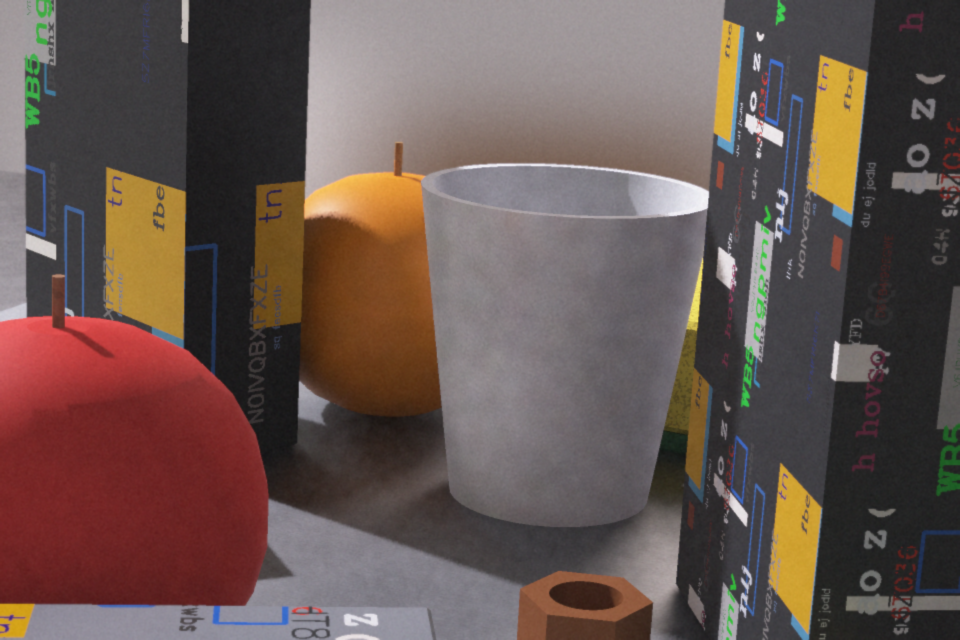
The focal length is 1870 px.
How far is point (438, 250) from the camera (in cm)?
48.7
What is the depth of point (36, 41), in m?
0.555
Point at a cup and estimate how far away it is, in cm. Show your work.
Pixel: (558, 332)
Edges: (436, 345), (682, 345)
Apparent size = 682 − 436 = 246 px
Real size ≈ 6.5 cm
Depth = focal length × real size ÷ apparent size = 1870 × 6.5 ÷ 246 = 49.4 cm
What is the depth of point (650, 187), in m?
0.526
